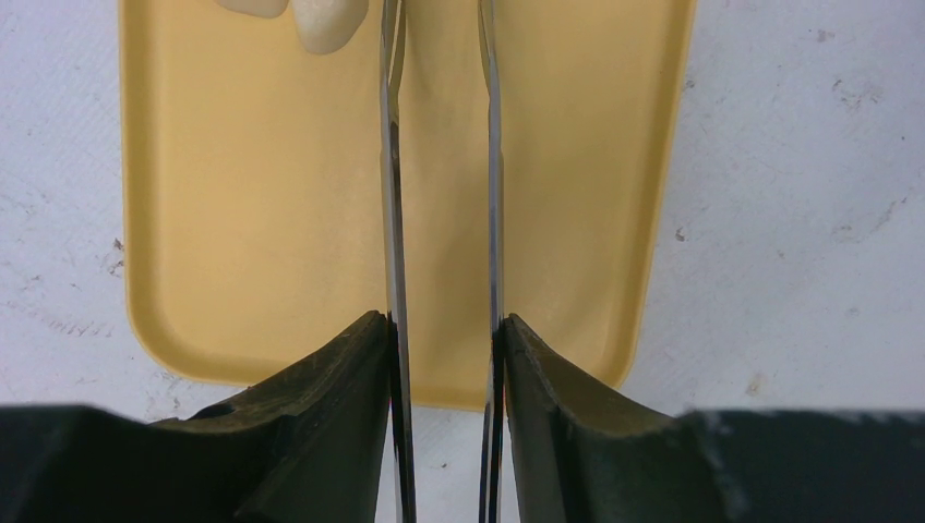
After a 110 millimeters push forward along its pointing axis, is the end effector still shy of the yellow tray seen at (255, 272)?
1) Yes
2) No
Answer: 2
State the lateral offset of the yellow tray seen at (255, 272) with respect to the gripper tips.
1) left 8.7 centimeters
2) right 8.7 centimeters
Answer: 1
